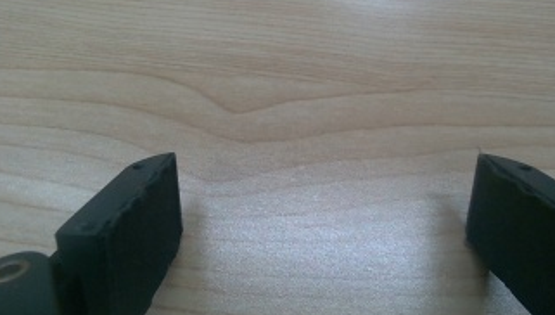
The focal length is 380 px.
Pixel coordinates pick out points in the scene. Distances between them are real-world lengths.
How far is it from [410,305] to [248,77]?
0.288 feet

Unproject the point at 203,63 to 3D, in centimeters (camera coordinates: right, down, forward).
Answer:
(-2.6, -3.4, 13.5)

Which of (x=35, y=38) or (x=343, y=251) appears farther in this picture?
(x=35, y=38)

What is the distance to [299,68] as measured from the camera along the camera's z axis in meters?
0.133

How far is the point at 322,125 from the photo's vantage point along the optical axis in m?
0.122

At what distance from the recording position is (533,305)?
0.070 meters

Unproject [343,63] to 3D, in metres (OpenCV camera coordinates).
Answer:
(0.024, -0.034, 0.134)

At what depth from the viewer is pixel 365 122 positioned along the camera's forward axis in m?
0.122

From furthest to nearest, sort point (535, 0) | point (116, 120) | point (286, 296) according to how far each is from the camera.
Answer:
point (535, 0)
point (116, 120)
point (286, 296)

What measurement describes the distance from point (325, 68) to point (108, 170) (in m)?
0.079

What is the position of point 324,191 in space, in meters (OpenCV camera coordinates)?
(0.014, 0.010, 0.111)

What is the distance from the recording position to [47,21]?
0.147m

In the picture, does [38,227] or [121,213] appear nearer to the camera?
[121,213]

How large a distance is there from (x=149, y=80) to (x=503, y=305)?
5.04 inches

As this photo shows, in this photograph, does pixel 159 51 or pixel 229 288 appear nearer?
pixel 229 288

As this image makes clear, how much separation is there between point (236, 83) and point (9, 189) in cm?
7.6

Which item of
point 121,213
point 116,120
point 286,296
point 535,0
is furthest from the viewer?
point 535,0

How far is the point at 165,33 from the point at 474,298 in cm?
13.4

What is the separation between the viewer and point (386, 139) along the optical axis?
4.67 inches

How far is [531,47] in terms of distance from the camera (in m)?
0.136

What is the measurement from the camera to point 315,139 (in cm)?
11.9

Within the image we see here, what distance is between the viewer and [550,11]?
14.4 cm
